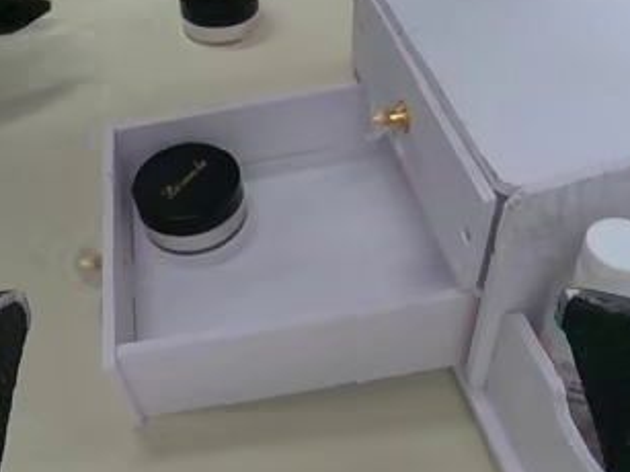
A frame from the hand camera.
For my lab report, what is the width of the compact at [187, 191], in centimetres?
Approximately 4.8 cm.
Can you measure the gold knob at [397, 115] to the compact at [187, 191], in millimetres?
Approximately 107 mm.
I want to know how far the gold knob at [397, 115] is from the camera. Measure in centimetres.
Approximately 32.3 cm.
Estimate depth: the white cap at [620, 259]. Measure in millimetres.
Approximately 237 mm.
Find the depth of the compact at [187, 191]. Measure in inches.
Approximately 15.0 in.
